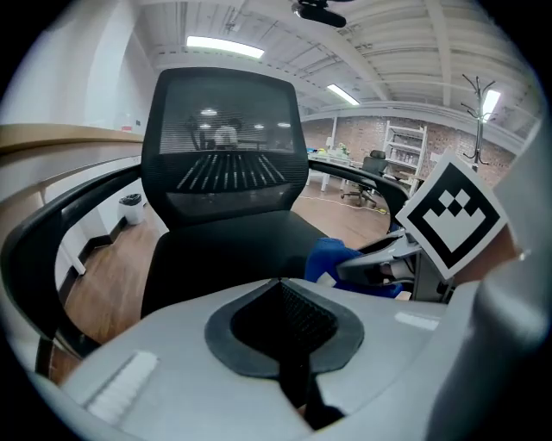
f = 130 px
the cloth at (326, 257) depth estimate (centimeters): 19
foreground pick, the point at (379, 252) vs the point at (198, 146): point at (379, 252)
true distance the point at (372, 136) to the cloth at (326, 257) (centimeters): 482
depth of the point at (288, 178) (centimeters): 43
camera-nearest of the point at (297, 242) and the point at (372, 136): point at (297, 242)
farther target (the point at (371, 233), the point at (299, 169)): point at (371, 233)
